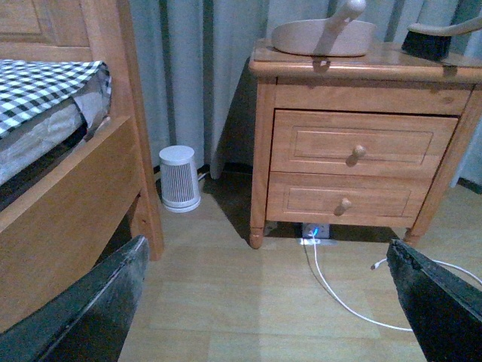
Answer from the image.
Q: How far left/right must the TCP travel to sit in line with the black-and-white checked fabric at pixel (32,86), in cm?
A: 27.6 centimeters to the left
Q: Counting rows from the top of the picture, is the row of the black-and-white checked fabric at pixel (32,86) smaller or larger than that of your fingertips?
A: Smaller
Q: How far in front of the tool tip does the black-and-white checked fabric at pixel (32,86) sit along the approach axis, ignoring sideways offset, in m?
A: About 0.319 meters
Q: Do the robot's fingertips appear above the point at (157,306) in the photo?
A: Yes
